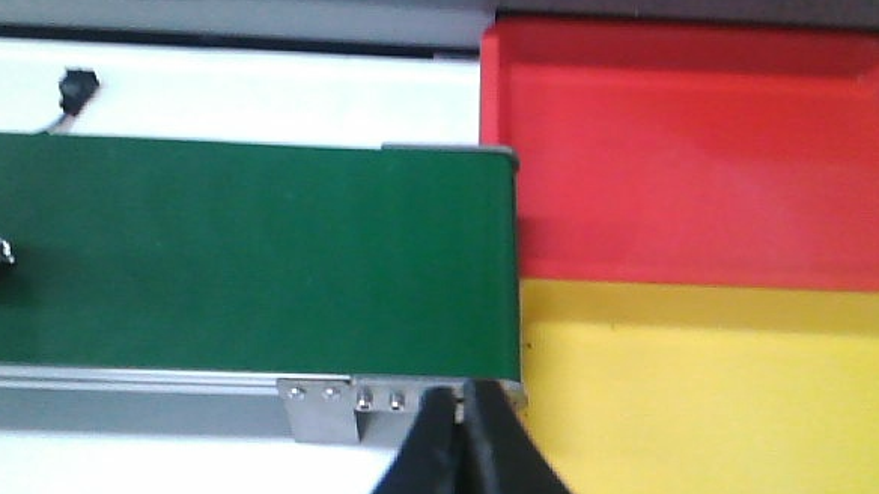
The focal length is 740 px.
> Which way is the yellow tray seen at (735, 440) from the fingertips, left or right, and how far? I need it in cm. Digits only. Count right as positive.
14.0
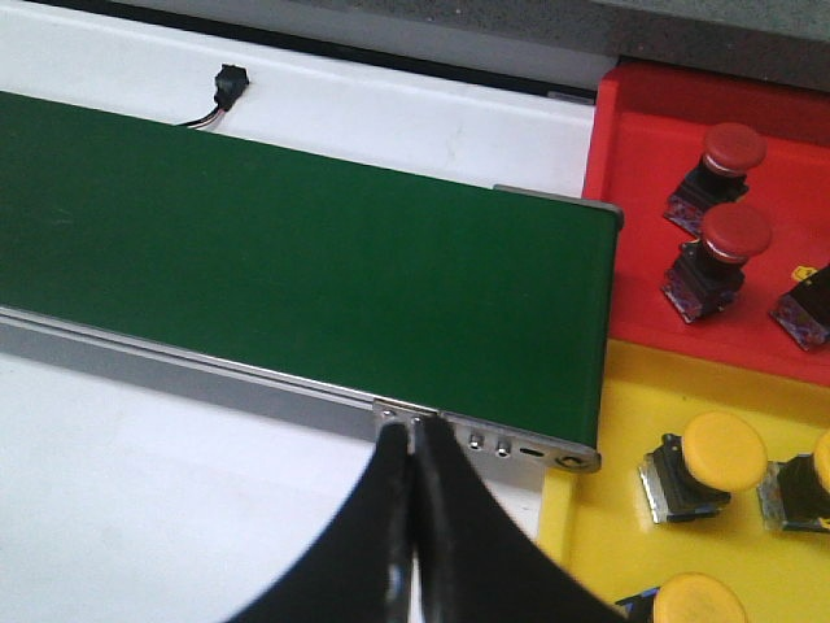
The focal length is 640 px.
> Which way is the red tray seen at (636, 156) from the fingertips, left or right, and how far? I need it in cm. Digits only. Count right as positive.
16.8
